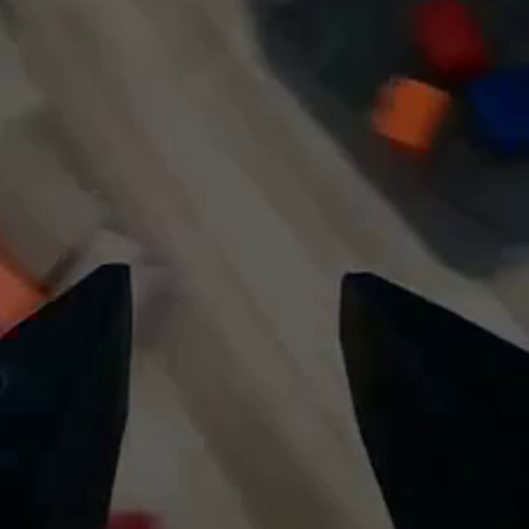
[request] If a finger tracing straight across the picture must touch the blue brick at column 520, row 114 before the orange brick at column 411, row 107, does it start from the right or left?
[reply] right
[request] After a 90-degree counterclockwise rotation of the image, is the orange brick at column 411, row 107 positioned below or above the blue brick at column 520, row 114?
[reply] below
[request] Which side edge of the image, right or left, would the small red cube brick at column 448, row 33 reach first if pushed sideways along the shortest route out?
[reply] right
